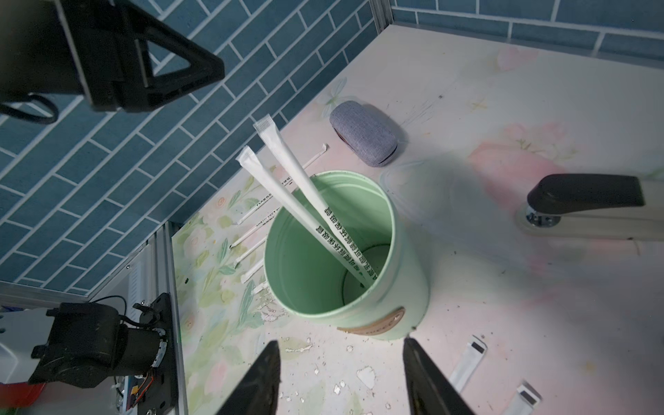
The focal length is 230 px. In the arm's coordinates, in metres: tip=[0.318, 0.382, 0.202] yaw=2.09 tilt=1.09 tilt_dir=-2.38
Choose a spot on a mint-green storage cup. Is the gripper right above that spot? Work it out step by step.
Mint-green storage cup: at (402, 286)
Where the gripper would land: (413, 366)
Error right in the picture ~ 0.018 m, ignoring height (the point only appears left of the landing spot because of the viewpoint)
Error up in the picture ~ 0.042 m
Picture right, in the arm's axes = (cos(yaw), sin(yaw)) = (cos(2.09), sin(2.09)) = (-0.496, 0.868)
Picture up, in the arm's axes = (-sin(yaw), cos(yaw)) = (-0.868, -0.496)
Move = error right * picture right + error up * picture up = 0.018 * (-0.496, 0.868) + 0.042 * (-0.868, -0.496) = (-0.045, -0.005) m
New position = tip + move = (0.318, 0.382) + (-0.045, -0.005) = (0.273, 0.377) m
Length of the move = sqrt((-0.045)**2 + (-0.005)**2) = 0.045 m
Lined up (within 0.02 m)? 0.045 >= 0.02, so no
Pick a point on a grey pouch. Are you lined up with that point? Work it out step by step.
Grey pouch: at (365, 133)
Where the gripper would land: (413, 366)
Error right in the picture ~ -0.018 m
Error up in the picture ~ 0.295 m
Picture right, in the arm's axes = (cos(yaw), sin(yaw)) = (cos(2.09), sin(2.09)) = (-0.496, 0.868)
Picture up, in the arm's axes = (-sin(yaw), cos(yaw)) = (-0.868, -0.496)
Move = error right * picture right + error up * picture up = -0.018 * (-0.496, 0.868) + 0.295 * (-0.868, -0.496) = (-0.247, -0.162) m
New position = tip + move = (0.318, 0.382) + (-0.247, -0.162) = (0.071, 0.220) m
Length of the move = sqrt((-0.247)**2 + (-0.162)**2) = 0.295 m
Lined up (within 0.02 m)? 0.295 >= 0.02, so no
